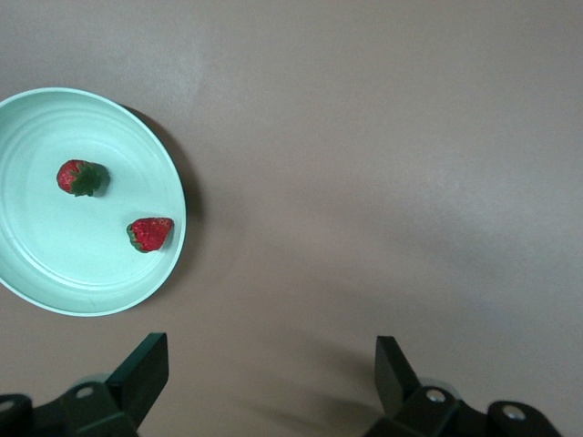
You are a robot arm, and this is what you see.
How far does the camera sit from the point at (216,277)?
A. 23.7 inches
B. 13.2 inches

B.

Which object lies further away from the lens, the point at (152,345) or the plate at (56,246)?
A. the point at (152,345)
B. the plate at (56,246)

B.

How far into the scene is the point at (112,91), counting from the camera?
A. 3.0 inches
B. 5.9 inches
C. 11.9 inches

C.

I need to know: is the point at (451,166) over 5 inches from the camera?
A. Yes
B. No

A.

Depth-wise, the point at (99,419) or the point at (433,83): which comes first?
A. the point at (433,83)
B. the point at (99,419)

B.

Checking: how far is the point at (451,166) from the point at (152,345)?
A. 20.5 inches
B. 5.8 inches
C. 10.9 inches
D. 3.1 inches

C.

